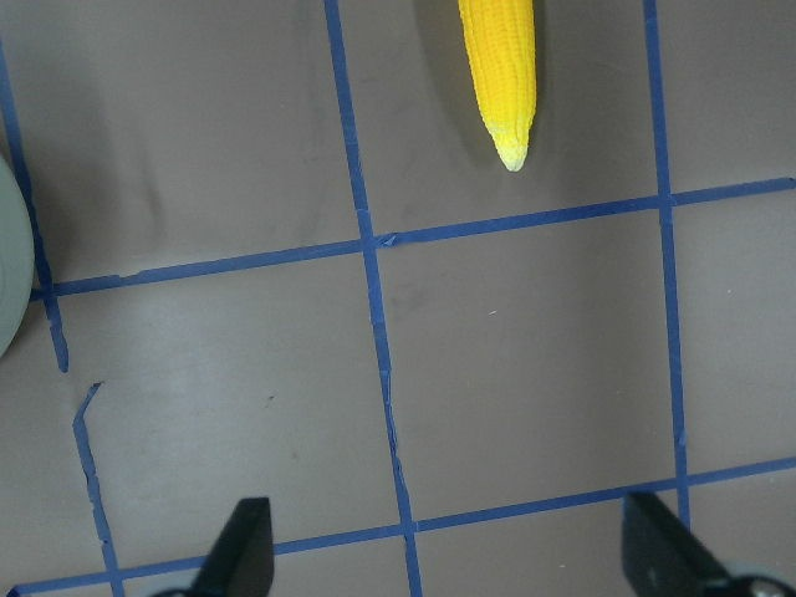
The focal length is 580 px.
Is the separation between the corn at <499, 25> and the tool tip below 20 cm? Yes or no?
No

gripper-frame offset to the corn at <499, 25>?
5.2 cm right; 21.8 cm up; 25.4 cm forward

